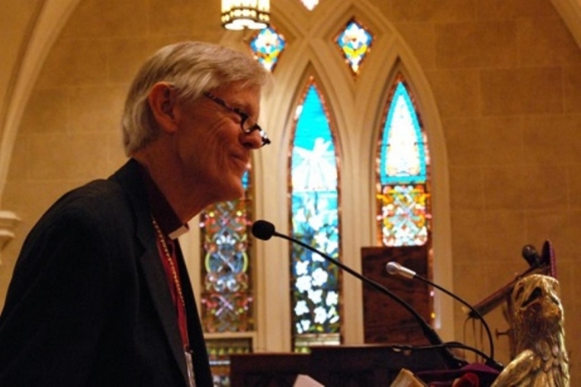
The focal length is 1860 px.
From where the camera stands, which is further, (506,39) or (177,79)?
(506,39)

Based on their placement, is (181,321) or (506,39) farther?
(506,39)

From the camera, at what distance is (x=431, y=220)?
46.1ft

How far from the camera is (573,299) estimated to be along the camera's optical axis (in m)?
13.4

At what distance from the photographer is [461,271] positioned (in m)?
13.7

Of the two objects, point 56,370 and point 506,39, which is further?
point 506,39

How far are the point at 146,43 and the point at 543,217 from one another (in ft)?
11.0

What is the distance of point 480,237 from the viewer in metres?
13.7

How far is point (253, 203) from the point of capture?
1439 cm

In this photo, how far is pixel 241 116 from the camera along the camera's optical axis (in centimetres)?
339

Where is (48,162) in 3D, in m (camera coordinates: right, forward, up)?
(-1.88, 14.44, 0.24)

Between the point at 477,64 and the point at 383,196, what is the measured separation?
49.5 inches

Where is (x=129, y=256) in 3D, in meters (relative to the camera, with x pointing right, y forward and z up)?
(-0.26, 2.95, -0.10)

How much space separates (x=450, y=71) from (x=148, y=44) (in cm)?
237

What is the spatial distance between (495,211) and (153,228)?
1064 cm

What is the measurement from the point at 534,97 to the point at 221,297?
2.85 metres

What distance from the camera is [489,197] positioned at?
45.0ft

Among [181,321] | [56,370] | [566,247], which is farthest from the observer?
[566,247]

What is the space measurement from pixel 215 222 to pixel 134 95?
11.1 m

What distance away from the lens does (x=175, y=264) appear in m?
3.40

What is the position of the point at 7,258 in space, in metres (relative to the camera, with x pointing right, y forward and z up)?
(-2.18, 14.29, -0.50)

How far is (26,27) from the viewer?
13.9 meters

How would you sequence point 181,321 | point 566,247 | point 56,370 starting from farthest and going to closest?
point 566,247 → point 181,321 → point 56,370
